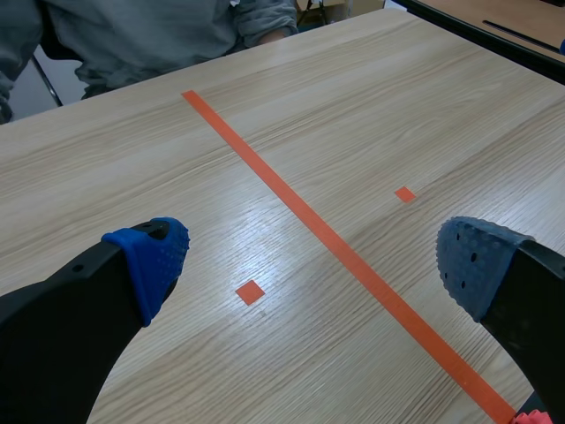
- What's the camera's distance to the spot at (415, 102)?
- 19.8 in
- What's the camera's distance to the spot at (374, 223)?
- 14.6 in
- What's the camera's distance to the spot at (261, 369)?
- 10.9 in
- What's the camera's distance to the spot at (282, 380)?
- 10.8 in
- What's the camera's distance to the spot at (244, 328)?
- 11.7 in
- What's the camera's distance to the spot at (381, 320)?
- 12.1 in
